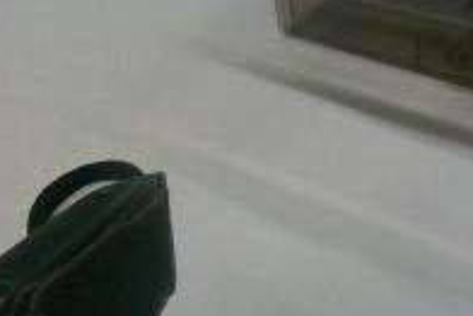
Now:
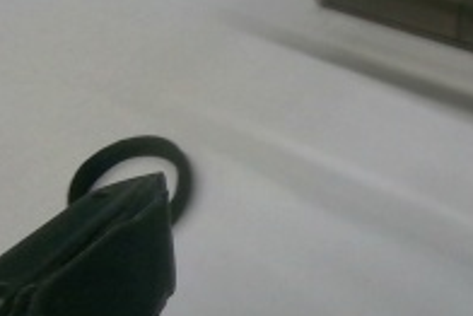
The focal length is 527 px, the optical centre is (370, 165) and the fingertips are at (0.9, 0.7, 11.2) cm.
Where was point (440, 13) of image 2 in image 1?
[399, 40]
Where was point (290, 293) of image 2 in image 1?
[256, 310]
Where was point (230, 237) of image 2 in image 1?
[194, 257]
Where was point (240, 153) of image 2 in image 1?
[204, 176]
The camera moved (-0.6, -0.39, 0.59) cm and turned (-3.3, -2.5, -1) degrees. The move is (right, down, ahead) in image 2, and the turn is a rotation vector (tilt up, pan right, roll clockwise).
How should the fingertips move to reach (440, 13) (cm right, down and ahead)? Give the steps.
Match in image 1: (399, 40)
Lens distortion: small
With the camera's turn undone = (399, 40) rotated by (3.3, 2.5, 1) degrees = (425, 8)
Shift in x = 425 - 440 = -15 px
Pixels from centre = 425 - 370 = 55 px
Depth = (focal length * move right - pixels from centre * move ahead) / shift = (527 * (-0.6) - 55 * 0.59) / (-15) = (-316.2 - 32.45) / (-15) = -348.65 / (-15) = 23.2 cm
Right of the camera = (x - centre x) * depth / focal length = (440 - 370) * 23.2 / 527 = 3.1 cm
Down from the camera = (y - centre y) * depth / focal length = (13 - 165) * 23.2 / 527 = -6.7 cm
From the fingertips = (right, down, depth) - fingertips = (3.1, -6.7, 23.2) - (0.9, 0.7, 11.2) = (2.2, -7.4, 12.0) cm
Would closing now pinch that exact spot? no
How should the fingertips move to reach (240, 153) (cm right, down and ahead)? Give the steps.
Match in image 1: (204, 176)
Lens distortion: small
With the camera's turn undone = (204, 176) rotated by (3.3, 2.5, 1) degrees = (229, 143)
Shift in x = 229 - 240 = -11 px
Pixels from centre = 229 - 370 = -141 px
Depth = (focal length * move right - pixels from centre * move ahead) / shift = (527 * (-0.6) - (-141) * 0.59) / (-11) = (-316.2 - (-83.19)) / (-11) = -233.01 / (-11) = 21.2 cm
Right of the camera = (x - centre x) * depth / focal length = (240 - 370) * 21.2 / 527 = -5.2 cm
Down from the camera = (y - centre y) * depth / focal length = (153 - 165) * 21.2 / 527 = -0.5 cm
From the fingertips = (right, down, depth) - fingertips = (-5.2, -0.5, 21.2) - (0.9, 0.7, 11.2) = (-6.1, -1.2, 10.0) cm
Would closing now pinch that exact spot? no
